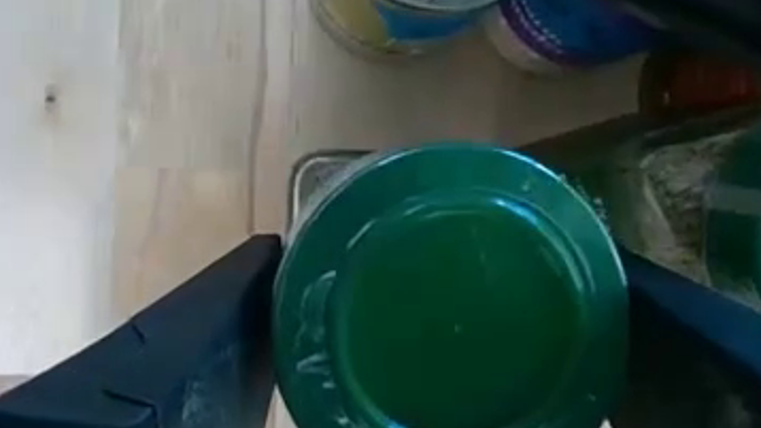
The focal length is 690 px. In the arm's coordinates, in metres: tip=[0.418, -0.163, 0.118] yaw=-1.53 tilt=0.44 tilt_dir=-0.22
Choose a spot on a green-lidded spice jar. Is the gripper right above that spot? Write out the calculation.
Green-lidded spice jar: at (451, 318)
Spot straight below the gripper: (428, 260)
Gap right in the image ≈ -0.003 m
Gap up in the image ≈ -0.004 m
Image right, in the arm's axes = (cos(yaw), sin(yaw)) = (cos(-1.53), sin(-1.53)) = (0.041, -0.999)
Image up, in the arm's axes = (-sin(yaw), cos(yaw)) = (0.999, 0.041)
Move = gap right × image right + gap up × image up = -0.003 × (0.041, -0.999) + (-0.004) × (0.999, 0.041) = (-0.004, 0.003) m
Target = tip + move = (0.418, -0.163) + (-0.004, 0.003) = (0.414, -0.160) m
Length of the move = √((-0.004)² + 0.003²) = 0.005 m
Lined up (within 0.02 m)? 0.005 < 0.02, so yes
